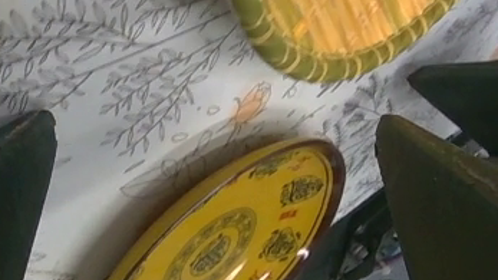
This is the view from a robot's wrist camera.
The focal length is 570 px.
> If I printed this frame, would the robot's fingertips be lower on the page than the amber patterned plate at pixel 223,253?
no
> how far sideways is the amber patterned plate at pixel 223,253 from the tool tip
0.3 cm to the right
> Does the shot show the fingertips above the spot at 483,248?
yes
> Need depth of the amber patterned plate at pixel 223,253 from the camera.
26.4 cm
